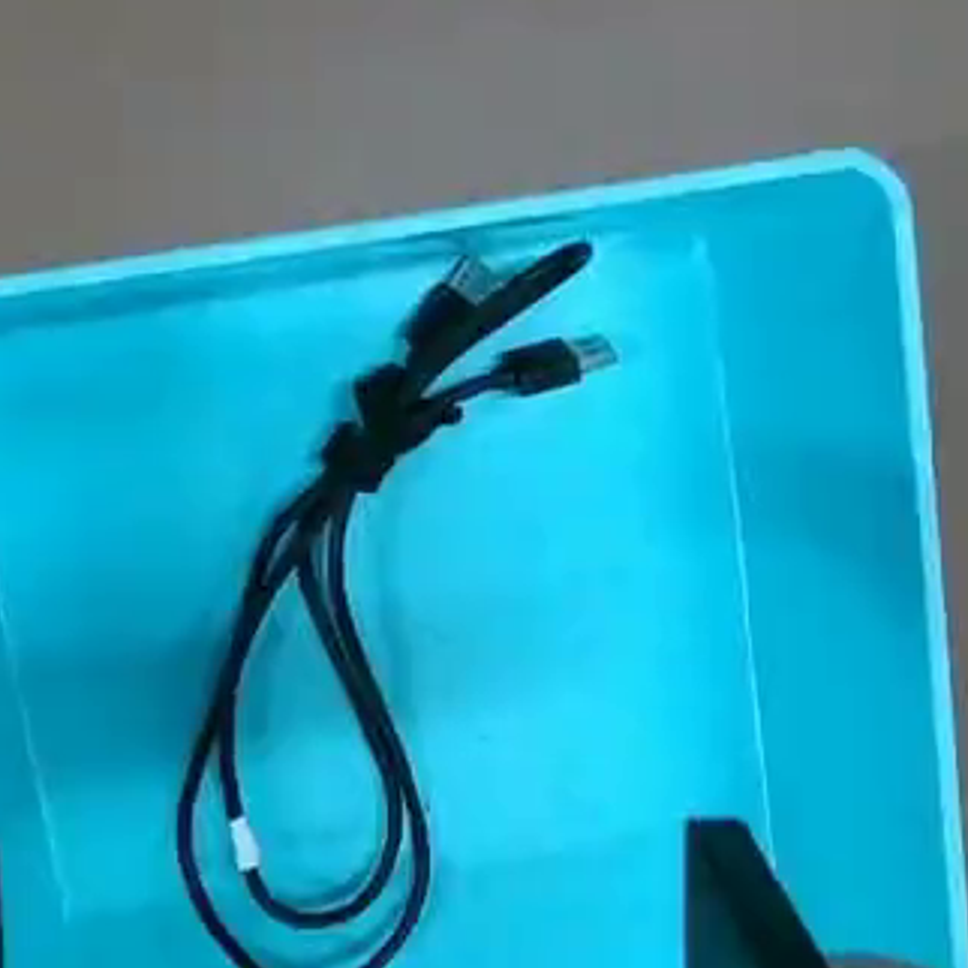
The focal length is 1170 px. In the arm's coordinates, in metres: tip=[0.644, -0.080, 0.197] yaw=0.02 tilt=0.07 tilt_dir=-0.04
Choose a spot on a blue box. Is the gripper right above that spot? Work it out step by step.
Blue box: at (647, 584)
Going straight down, the gripper lands at: (344, 537)
Gap right in the image: about 0.090 m
Gap up in the image: about -0.018 m
Image right, in the arm's axes = (cos(yaw), sin(yaw)) = (cos(0.02), sin(0.02)) = (1.000, 0.020)
Image up, in the arm's axes = (-sin(yaw), cos(yaw)) = (-0.020, 1.000)
Move = gap right * image right + gap up * image up = 0.090 * (1.000, 0.020) + (-0.018) * (-0.020, 1.000) = (0.090, -0.016) m
Target = tip + move = (0.644, -0.080) + (0.090, -0.016) = (0.734, -0.096) m
Distance to move = sqrt(0.090^2 + (-0.016)^2) = 0.091 m
Lined up (within 0.02 m)? 0.091 >= 0.02, so no
